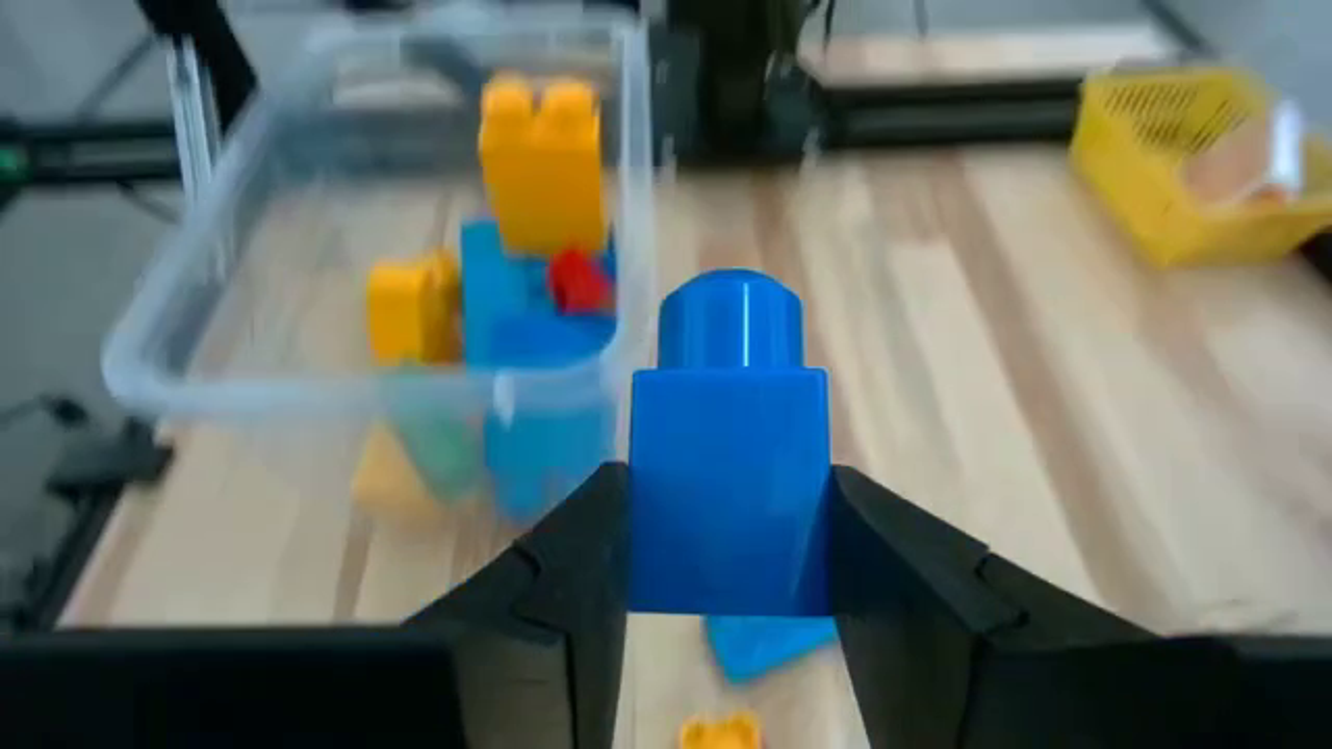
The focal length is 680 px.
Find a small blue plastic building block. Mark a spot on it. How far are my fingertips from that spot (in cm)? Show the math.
Where the fingertips would meet: pixel (731, 492), depth ≈ 10.9 cm
Small blue plastic building block: pixel (727, 462), depth ≈ 10.1 cm
Forward = object depth - fingertip depth = 10.1 - 10.9 = -0.8 cm
Right of the fingertips ≈ -0.1 cm
Down from the fingertips ≈ -0.6 cm
Straight-line distance = √(forward² + right² + down²) = √((-0.8)² + (-0.1)² + (-0.6)²) = 1.0 cm
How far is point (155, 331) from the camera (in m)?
0.241
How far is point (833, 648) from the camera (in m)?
0.306
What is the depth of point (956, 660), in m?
0.064
